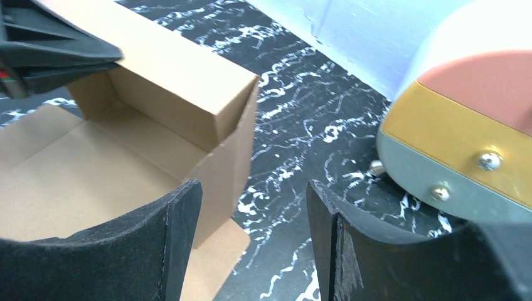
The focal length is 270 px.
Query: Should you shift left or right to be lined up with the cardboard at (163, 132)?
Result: From what I can see, left.
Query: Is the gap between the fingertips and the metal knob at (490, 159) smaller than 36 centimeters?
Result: yep
